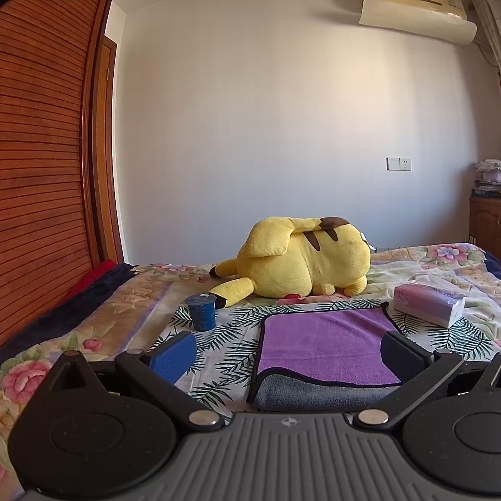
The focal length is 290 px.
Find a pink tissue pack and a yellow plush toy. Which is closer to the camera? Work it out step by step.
Pink tissue pack: pixel (441, 306), depth ≈ 53.5 cm
Yellow plush toy: pixel (286, 256), depth ≈ 76.4 cm
Depths: 53.5 < 76.4
Closer: pink tissue pack
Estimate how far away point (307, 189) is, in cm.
173.2
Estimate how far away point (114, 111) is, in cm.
151.2
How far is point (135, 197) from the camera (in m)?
1.707
